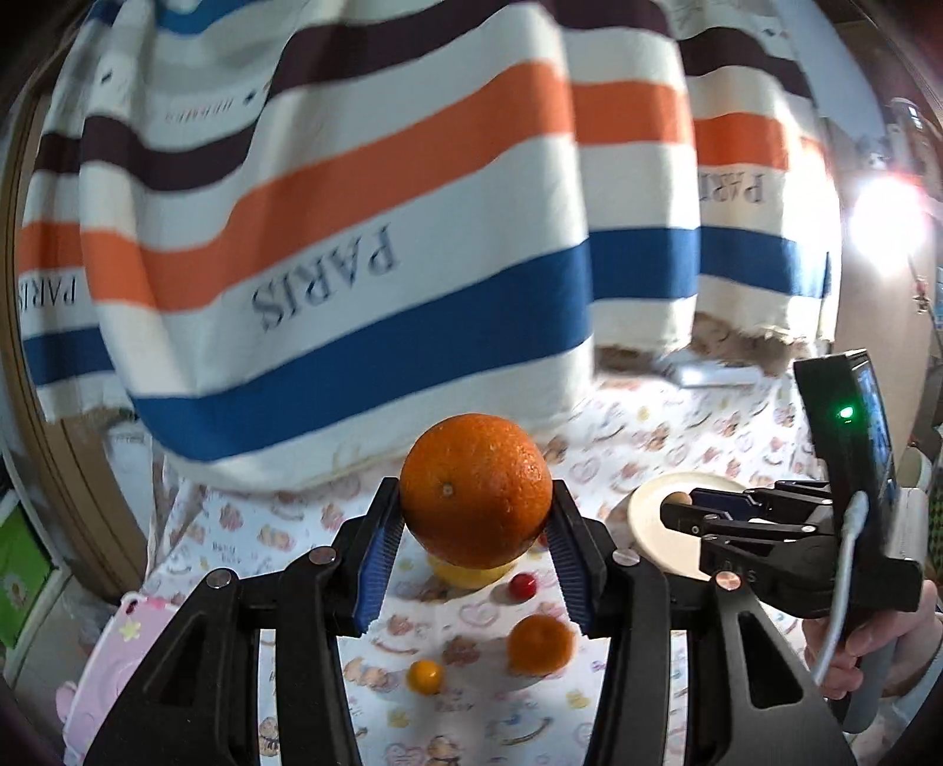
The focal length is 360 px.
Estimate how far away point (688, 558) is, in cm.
29.3
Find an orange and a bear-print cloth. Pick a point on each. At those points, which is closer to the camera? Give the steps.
Orange: pixel (476, 485), depth ≈ 9.5 cm
Bear-print cloth: pixel (636, 429), depth ≈ 37.3 cm
Compare the depths: 9.5 < 37.3
Closer to the camera: orange
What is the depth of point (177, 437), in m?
0.23
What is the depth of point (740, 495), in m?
0.18
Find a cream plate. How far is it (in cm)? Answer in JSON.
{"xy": [676, 551], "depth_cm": 30.5}
